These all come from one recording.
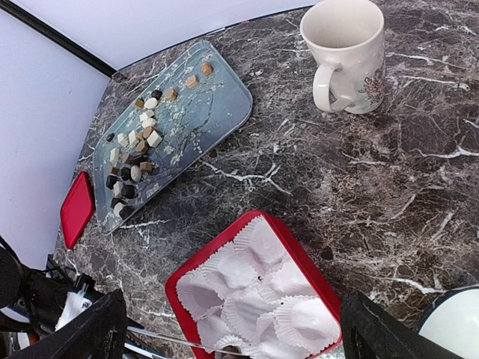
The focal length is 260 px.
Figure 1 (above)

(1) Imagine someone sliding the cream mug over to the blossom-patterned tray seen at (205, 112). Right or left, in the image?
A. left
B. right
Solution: A
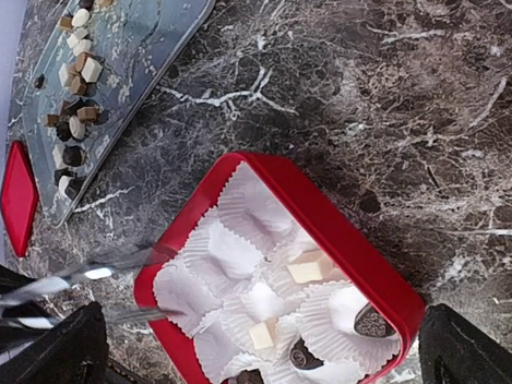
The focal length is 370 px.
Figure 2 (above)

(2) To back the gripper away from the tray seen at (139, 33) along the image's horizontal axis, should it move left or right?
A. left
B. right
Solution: B
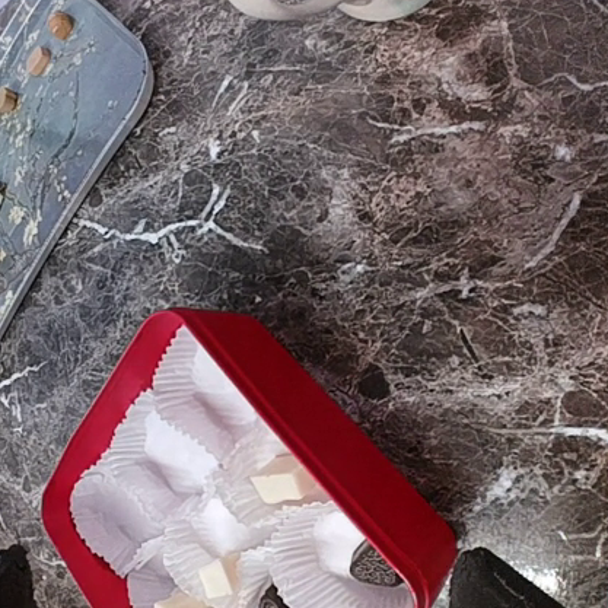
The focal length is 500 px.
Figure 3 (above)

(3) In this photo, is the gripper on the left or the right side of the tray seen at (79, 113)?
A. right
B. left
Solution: A
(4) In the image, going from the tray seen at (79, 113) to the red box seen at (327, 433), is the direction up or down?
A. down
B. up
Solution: A
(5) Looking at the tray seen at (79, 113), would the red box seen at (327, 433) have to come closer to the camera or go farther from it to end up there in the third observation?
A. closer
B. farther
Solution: B
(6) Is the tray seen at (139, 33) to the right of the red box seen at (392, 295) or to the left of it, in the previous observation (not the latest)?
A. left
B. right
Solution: A
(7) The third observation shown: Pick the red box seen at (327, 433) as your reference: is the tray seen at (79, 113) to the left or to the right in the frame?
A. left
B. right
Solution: A
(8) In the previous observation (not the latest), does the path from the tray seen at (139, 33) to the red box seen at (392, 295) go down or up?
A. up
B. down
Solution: B
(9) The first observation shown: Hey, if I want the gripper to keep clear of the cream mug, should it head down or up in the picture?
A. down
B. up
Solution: A
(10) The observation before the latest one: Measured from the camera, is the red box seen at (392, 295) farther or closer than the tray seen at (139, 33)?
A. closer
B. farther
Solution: A
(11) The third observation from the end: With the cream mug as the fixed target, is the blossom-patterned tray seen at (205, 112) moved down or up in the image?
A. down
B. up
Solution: B
